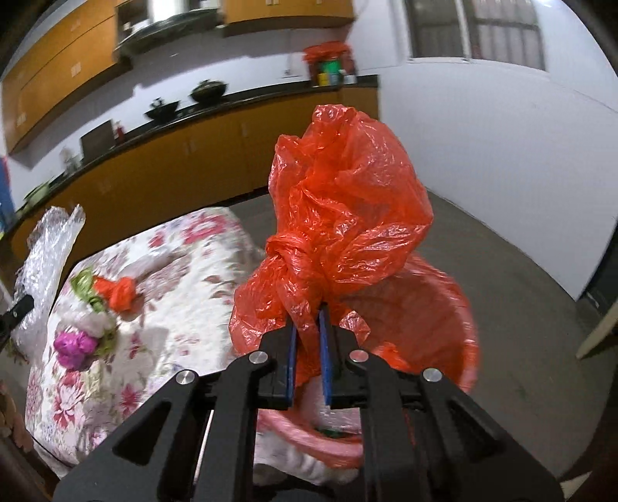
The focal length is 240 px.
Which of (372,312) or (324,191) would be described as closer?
(324,191)

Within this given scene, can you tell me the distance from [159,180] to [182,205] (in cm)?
27.5

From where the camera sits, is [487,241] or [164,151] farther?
[164,151]

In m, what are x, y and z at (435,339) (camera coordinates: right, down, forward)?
(0.185, 0.129, 0.292)

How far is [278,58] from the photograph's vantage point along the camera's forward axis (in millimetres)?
1682

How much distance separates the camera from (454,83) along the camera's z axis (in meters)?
0.96

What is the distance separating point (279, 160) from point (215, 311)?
0.770ft

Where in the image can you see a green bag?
(83, 286)

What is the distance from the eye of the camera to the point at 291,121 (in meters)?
1.59

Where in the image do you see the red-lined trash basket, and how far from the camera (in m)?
(437,309), 0.291 m

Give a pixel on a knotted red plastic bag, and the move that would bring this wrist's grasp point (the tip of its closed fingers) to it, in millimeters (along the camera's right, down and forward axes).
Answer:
(348,216), offset (21, -55, -1)

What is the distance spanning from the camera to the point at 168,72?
1395mm

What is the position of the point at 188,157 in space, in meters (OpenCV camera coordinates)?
(-0.861, -0.675, 1.465)

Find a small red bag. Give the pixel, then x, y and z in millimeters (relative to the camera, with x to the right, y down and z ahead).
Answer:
(120, 294), at (-303, 70, 291)

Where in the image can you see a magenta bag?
(75,346)

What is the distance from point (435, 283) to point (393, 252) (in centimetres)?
22.3

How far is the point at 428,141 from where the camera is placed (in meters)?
1.40

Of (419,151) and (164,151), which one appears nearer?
(164,151)

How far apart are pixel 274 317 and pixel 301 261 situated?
33 mm

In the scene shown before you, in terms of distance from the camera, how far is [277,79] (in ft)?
5.93

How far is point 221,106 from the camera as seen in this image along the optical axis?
4.478 ft

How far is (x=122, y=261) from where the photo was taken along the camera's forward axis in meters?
0.45
